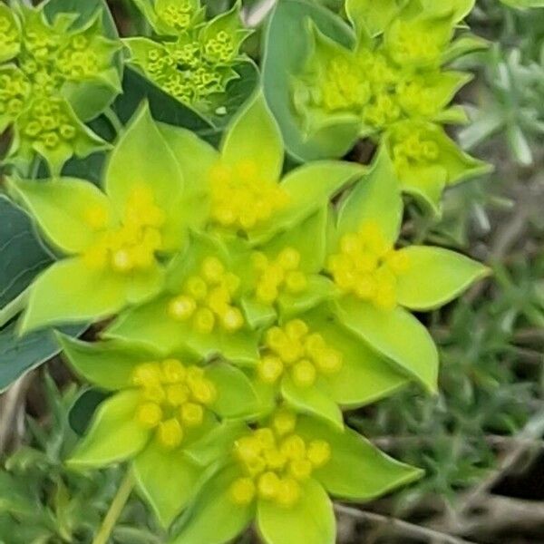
- How far does the pointed green bract located at (356, 464) sit from the yellow flower cluster located at (276, 462)?
- 0.5 centimeters
